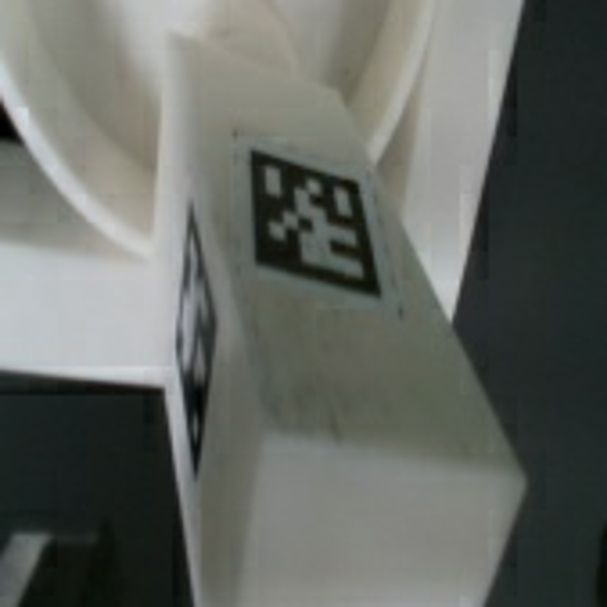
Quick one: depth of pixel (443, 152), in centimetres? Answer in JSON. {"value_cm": 13.8}
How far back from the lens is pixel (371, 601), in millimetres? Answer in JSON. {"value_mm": 78}
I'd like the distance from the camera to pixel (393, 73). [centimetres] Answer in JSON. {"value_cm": 13.3}
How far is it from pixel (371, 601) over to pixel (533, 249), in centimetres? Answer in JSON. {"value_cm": 13.3}
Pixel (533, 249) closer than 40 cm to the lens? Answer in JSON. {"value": true}
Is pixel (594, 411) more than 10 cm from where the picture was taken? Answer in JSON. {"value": true}
